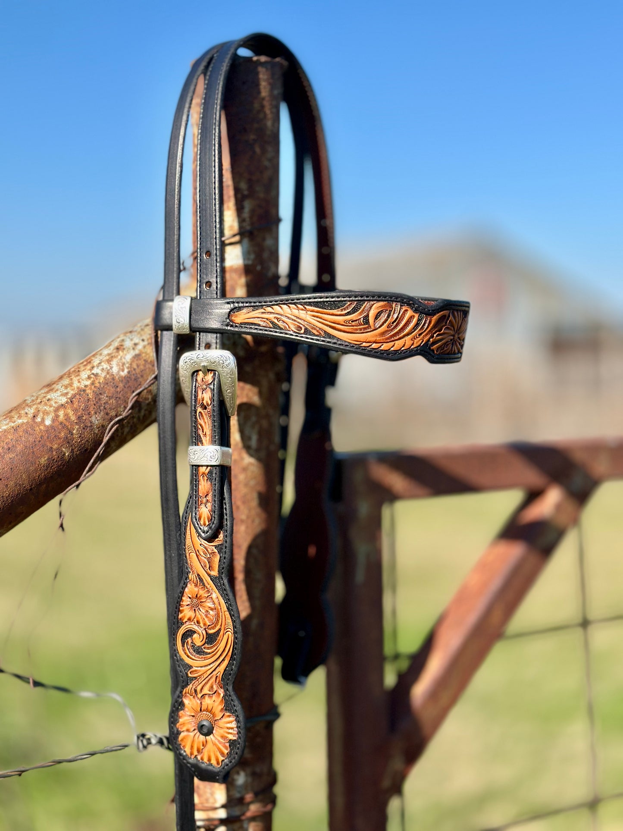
If you measured the rusted pipe seen at 474,624 with a tape, what would you get along its longest side (centimeters)? Reply in plain English.
Measured end to end, the rusted pipe seen at 474,624 is approximately 36 centimeters.

the silver engraved buckle seen at 207,365, width
(in centimeters) Reply in plain English.
A gripper closing on the silver engraved buckle seen at 207,365 needs an opening of about 5 centimeters.

How far is the silver engraved buckle seen at 207,365 from where the picture was taken (centimeters)? Reply in plain English.
The camera sees the silver engraved buckle seen at 207,365 at a depth of 86 centimeters.

Estimate how far from the lens the rusted pipe seen at 474,624 is. (in centimeters) Reply in plain English.
In camera coordinates, the rusted pipe seen at 474,624 has a depth of 119 centimeters.

How far are the silver engraved buckle seen at 207,365 and the rusted pipe seen at 474,624 from each other (centimeters)? Reply in plain English.
Measured point to point, the silver engraved buckle seen at 207,365 and the rusted pipe seen at 474,624 are 48 centimeters apart.

